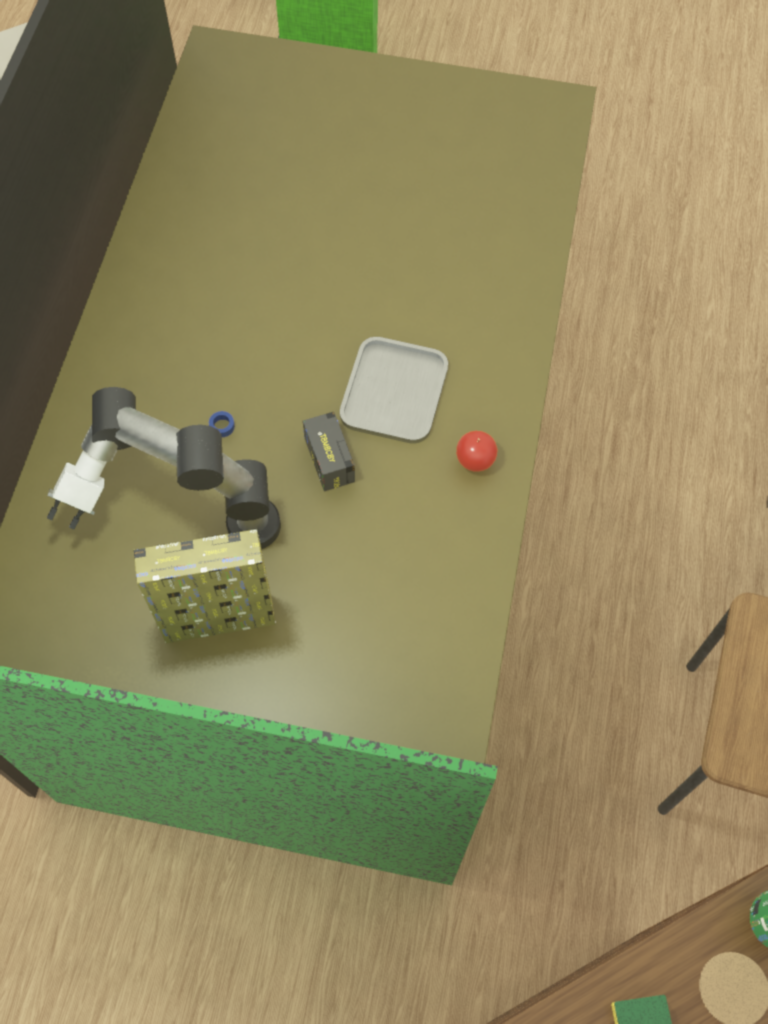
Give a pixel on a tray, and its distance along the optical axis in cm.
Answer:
(394, 390), 229.5 cm

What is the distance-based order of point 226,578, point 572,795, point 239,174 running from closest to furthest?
point 226,578 → point 239,174 → point 572,795

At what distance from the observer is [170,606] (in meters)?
1.918

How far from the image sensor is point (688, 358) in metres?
3.407

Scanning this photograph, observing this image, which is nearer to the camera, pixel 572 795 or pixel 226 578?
pixel 226 578

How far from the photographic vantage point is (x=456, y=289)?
7.897 feet

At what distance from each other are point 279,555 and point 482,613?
15.26 inches

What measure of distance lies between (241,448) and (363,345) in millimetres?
327

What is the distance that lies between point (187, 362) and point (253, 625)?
1.926ft

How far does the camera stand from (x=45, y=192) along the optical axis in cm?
224.4

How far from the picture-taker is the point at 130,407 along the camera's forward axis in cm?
199.3

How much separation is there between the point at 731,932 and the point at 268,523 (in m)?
1.034

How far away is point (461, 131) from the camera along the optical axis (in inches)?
102.22

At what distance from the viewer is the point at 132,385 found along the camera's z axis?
2.299 m

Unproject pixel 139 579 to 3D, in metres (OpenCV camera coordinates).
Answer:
(-0.382, 0.106, 1.814)

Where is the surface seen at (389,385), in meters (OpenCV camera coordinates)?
(0.011, -0.251, 2.300)

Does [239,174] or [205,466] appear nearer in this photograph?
[205,466]

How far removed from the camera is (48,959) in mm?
2673
